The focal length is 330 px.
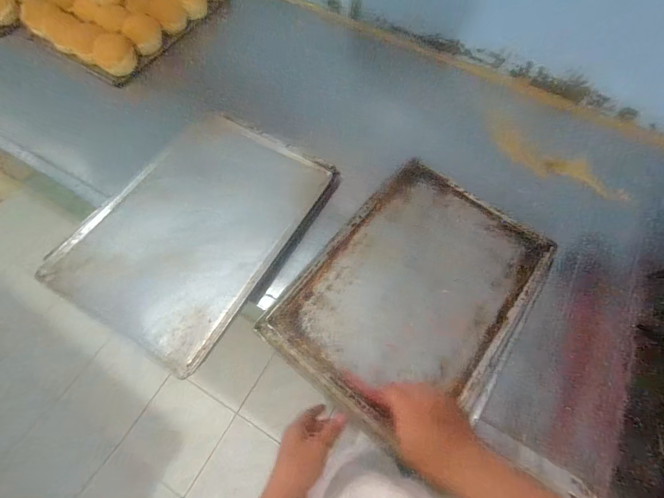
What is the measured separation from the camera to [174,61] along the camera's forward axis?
910mm

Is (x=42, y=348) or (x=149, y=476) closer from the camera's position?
(x=149, y=476)

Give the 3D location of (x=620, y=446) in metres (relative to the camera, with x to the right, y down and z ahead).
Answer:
(0.420, 0.287, 0.483)

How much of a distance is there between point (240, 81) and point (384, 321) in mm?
838

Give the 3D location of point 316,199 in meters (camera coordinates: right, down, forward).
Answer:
(-0.029, -0.097, 0.646)

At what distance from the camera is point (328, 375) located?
0.530 meters

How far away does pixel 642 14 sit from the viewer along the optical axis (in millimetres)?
693

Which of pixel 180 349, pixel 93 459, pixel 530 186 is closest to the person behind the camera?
pixel 180 349

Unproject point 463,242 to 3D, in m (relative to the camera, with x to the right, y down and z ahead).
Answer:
(0.247, -0.013, 0.624)

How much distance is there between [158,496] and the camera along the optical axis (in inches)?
46.42

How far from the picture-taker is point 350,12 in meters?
0.926

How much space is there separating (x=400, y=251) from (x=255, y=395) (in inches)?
37.92

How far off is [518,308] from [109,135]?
1090 millimetres

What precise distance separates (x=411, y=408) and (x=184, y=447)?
1.181m

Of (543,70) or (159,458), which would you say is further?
(159,458)

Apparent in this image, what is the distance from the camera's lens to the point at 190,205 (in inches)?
25.61

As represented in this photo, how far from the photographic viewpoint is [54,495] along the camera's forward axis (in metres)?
1.151

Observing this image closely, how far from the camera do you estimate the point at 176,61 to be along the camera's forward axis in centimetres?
91.3

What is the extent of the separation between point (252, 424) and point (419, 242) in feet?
3.381

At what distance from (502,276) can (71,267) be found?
2.489ft

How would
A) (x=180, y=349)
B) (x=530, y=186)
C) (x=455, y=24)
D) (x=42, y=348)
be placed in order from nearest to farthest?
(x=180, y=349), (x=530, y=186), (x=455, y=24), (x=42, y=348)

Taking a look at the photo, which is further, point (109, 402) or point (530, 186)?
point (109, 402)

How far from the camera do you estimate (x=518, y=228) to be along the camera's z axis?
636 mm
